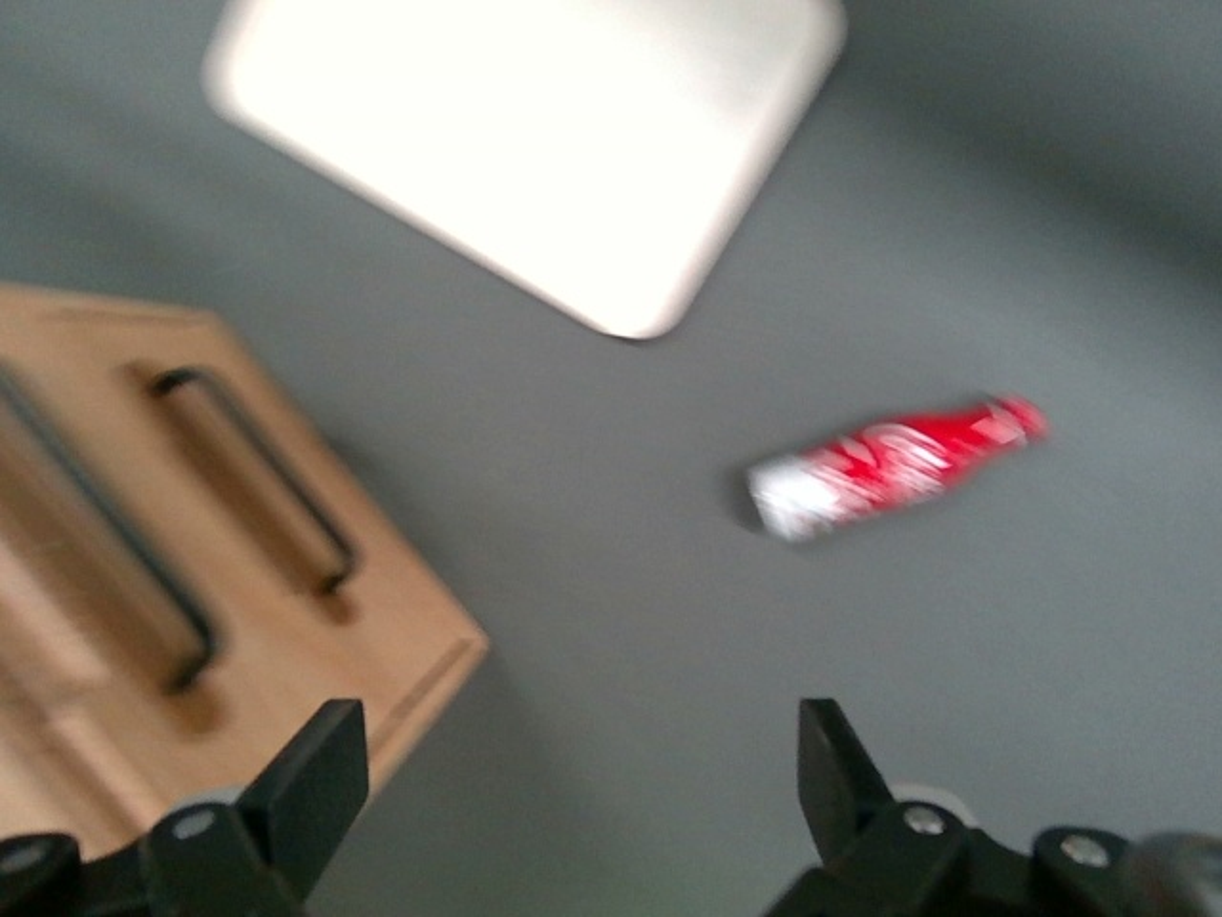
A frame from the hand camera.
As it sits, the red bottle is thirty-three millimetres tall.
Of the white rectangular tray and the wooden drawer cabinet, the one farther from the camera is the white rectangular tray.
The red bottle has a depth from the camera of five hundred four millimetres.
